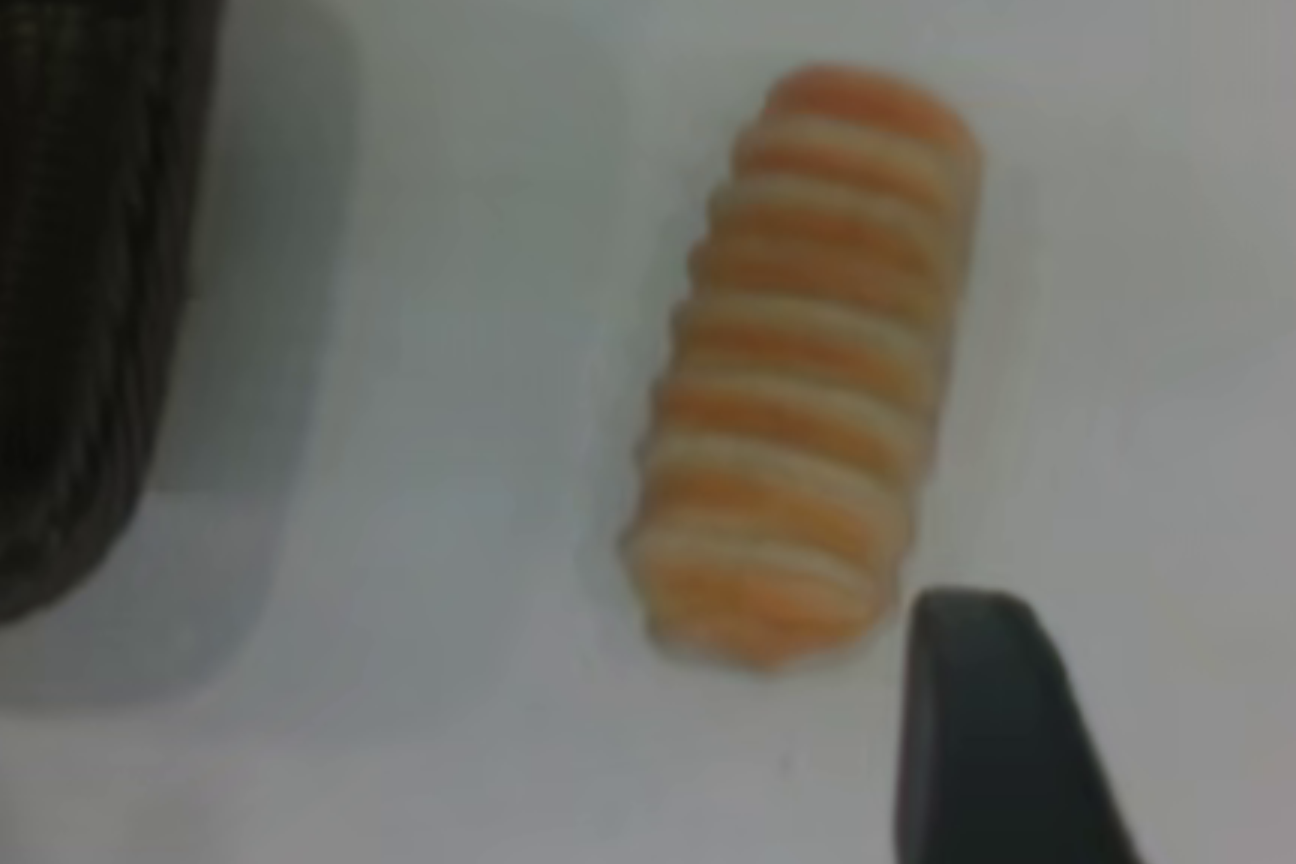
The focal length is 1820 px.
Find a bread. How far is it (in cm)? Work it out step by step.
Position in the image: (796, 400)
Opposite edges: (735, 661), (877, 72)
Apparent size = √((877 - 735)² + (661 - 72)²) = 606 px
Real size ≈ 14.1 cm
Distance from the camera = focal length × real size / apparent size = 1820 × 14.1 / 606 = 42.3 cm
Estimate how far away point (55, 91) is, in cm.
47.2
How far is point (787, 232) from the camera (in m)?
0.411
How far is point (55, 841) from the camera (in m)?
0.410
